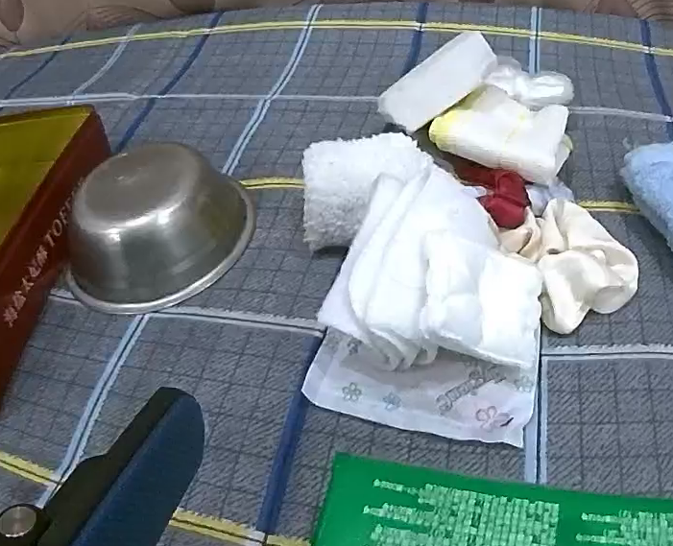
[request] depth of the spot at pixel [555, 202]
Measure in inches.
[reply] 11.6 inches.
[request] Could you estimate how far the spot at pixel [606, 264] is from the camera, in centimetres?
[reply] 27.2 centimetres.
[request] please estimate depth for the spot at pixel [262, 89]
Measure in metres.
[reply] 0.469 metres.
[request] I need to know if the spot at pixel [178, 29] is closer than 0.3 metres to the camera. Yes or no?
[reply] No.
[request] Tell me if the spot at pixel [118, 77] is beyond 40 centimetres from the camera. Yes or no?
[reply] Yes.
